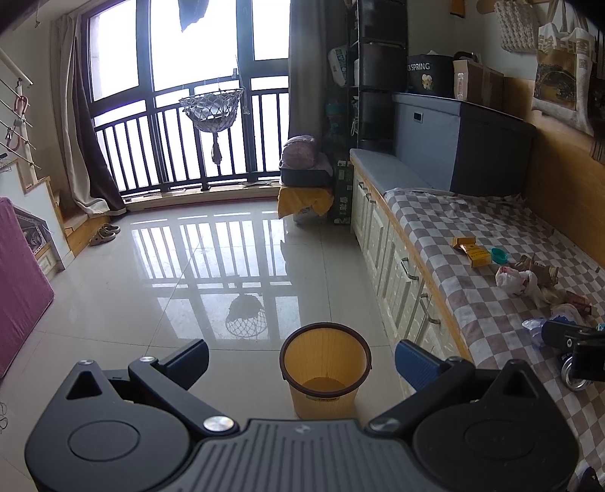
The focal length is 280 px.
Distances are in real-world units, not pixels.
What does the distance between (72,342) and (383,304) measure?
1541mm

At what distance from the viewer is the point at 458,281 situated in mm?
519

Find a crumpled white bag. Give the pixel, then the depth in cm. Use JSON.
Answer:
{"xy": [516, 280], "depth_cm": 44.8}

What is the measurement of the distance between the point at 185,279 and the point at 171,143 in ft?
4.657

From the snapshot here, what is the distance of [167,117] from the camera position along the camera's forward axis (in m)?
1.948

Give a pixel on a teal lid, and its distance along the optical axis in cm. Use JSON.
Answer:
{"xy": [499, 256], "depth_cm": 59.2}

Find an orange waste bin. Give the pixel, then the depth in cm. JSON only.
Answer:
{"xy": [325, 369], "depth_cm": 94.8}

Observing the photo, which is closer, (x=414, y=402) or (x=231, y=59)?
(x=414, y=402)

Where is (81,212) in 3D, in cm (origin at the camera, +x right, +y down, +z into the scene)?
(-195.9, -56.9, 189.3)

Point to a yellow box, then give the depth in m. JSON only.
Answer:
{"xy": [475, 254], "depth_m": 0.550}

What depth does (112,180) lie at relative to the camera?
2.130 meters

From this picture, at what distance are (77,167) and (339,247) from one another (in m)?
2.394

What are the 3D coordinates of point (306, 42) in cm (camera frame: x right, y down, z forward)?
(3.4, -166.7, 150.8)

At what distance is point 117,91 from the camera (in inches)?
68.74

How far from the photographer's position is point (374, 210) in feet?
3.899

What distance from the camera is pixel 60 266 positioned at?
63.11 inches

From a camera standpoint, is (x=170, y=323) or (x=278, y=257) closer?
(x=170, y=323)

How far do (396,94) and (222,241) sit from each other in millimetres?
1402

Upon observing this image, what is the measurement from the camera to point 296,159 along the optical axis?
5.428 ft

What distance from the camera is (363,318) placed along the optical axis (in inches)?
47.90

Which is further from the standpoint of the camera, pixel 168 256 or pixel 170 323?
pixel 168 256

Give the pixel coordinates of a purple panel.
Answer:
[19,288]
